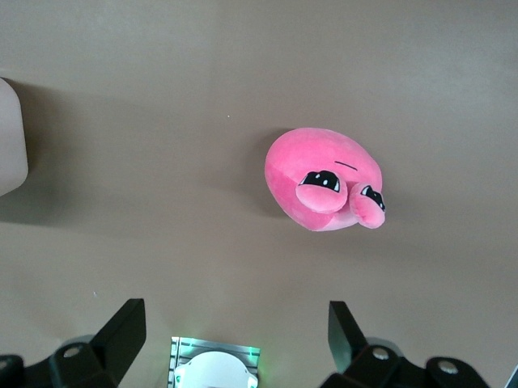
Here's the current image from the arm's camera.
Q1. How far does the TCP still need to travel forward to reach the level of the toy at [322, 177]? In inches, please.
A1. 9.3 inches

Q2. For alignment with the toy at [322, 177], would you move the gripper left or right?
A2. right

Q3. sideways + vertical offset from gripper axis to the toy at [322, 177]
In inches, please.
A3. 3.5 inches right, then 2.2 inches up

